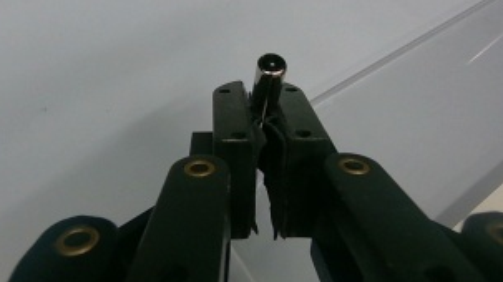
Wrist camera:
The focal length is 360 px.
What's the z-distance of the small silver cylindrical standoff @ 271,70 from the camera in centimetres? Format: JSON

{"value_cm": 9.1}

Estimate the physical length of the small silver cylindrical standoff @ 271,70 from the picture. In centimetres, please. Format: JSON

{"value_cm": 1.7}

